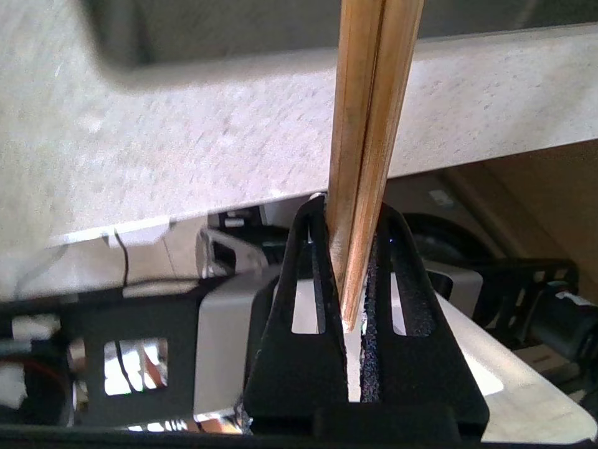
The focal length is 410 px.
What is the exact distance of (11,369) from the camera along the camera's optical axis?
323 mm

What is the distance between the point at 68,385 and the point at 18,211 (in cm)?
18.7

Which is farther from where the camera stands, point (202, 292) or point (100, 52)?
point (202, 292)

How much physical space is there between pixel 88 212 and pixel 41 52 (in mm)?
102

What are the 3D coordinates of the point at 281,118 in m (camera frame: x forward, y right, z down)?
(0.266, -0.010, -0.070)

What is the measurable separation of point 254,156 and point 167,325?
7.75 inches

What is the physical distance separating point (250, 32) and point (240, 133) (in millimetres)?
61

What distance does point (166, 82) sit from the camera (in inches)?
8.73

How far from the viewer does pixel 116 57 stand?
0.674 ft

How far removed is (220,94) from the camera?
239 mm

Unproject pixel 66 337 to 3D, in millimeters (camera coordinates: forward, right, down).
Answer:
(355, -203, 99)

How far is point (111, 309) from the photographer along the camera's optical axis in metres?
0.360

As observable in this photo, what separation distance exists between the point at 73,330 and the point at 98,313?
0.086 feet

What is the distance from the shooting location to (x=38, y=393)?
32.1cm

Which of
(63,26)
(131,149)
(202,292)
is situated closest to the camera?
(63,26)

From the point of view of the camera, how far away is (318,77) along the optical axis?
0.255m

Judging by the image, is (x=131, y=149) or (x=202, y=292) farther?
(x=202, y=292)

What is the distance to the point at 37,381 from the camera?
32.6cm

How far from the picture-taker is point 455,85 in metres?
0.303

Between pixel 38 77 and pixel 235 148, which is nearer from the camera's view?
pixel 38 77

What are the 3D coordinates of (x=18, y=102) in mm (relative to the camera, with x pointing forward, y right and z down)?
(202, -138, -60)

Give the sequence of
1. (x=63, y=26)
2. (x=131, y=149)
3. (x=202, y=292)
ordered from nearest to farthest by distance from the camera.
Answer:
(x=63, y=26)
(x=131, y=149)
(x=202, y=292)

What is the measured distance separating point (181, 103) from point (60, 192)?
9.1cm
